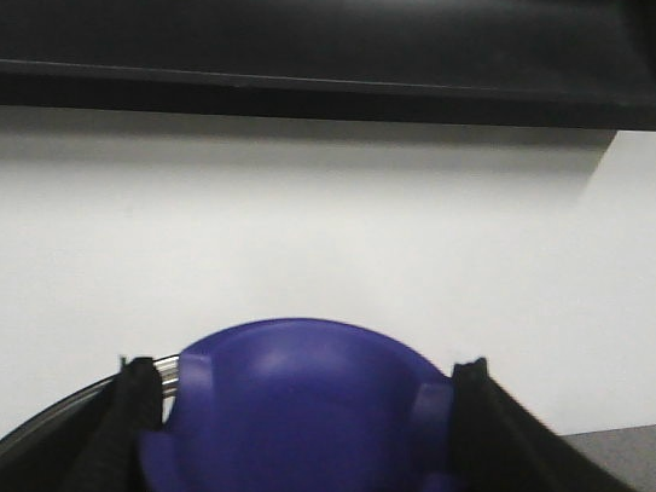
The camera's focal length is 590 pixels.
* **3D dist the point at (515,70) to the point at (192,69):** 20 cm
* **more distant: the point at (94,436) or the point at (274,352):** the point at (274,352)
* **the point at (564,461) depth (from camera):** 8 cm
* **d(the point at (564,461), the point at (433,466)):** 3 cm
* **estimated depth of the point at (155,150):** 38 cm
